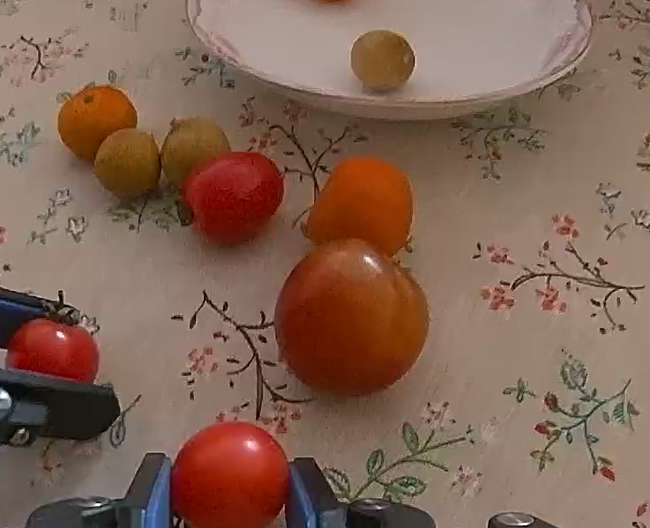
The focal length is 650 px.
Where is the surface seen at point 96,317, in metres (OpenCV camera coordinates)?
(-0.076, 0.017, 0.210)

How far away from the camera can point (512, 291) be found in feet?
0.698

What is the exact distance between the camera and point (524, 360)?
19.7 centimetres

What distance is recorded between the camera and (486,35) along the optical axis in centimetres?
29.7

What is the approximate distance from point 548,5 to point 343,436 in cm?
22.8

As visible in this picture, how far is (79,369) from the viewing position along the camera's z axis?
172mm

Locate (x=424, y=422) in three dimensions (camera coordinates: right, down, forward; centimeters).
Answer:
(2.9, 4.5, 18.5)

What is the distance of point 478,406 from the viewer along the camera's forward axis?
0.187 meters

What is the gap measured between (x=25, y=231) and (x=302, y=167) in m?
0.110

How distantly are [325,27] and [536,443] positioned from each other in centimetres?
21.5

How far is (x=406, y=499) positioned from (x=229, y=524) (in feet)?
0.197

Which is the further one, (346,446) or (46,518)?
(346,446)

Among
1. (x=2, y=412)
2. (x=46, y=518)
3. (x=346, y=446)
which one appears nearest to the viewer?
(x=46, y=518)

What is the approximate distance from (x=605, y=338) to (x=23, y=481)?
18.7 centimetres

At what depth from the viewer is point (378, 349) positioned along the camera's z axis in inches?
6.61

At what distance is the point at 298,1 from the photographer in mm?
317

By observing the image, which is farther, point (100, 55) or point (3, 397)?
point (100, 55)

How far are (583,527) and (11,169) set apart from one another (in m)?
0.253

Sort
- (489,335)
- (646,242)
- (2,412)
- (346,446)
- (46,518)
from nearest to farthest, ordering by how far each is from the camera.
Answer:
(46,518) < (2,412) < (346,446) < (489,335) < (646,242)

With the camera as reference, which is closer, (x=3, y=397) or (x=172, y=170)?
(x=3, y=397)

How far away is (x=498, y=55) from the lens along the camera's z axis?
11.20 inches

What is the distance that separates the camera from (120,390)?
0.193 metres

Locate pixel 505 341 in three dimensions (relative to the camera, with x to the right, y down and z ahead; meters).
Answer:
(0.057, 0.023, 0.201)
